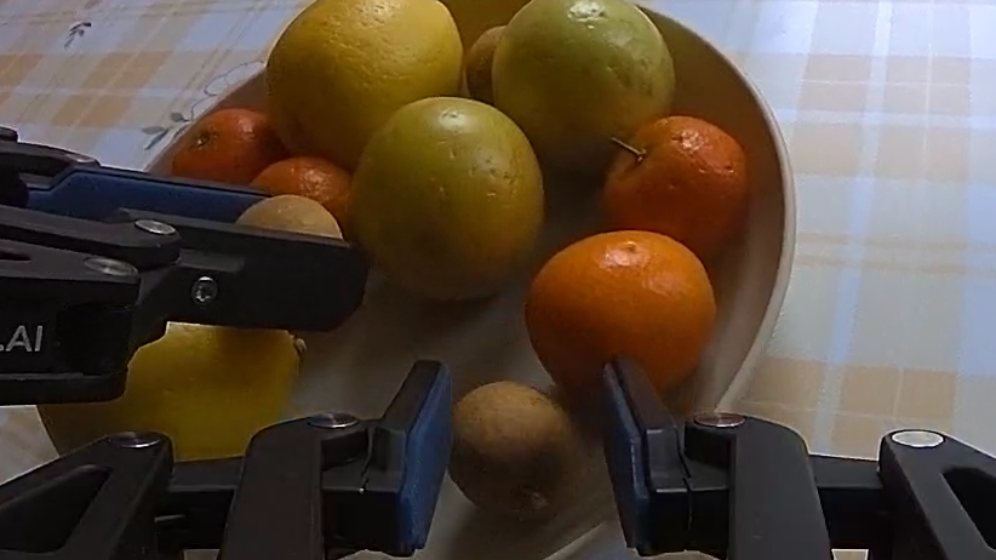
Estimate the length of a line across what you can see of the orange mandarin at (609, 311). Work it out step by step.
Physical size ≈ 4.0 cm
Edges: (524, 309), (716, 314)
Size in the image = √((716 - 524)² + (314 - 309)²) = 192 px
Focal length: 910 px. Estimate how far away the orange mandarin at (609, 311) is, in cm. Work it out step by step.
Depth = focal length × physical size / size in the image = 910 × 4.0 / 192 = 19.0 cm
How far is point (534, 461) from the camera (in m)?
0.144
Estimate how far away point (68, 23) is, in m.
0.433
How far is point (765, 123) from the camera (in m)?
0.204
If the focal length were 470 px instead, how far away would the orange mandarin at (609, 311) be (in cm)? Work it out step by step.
Depth = focal length × physical size / size in the image = 470 × 4.0 / 192 = 9.8 cm
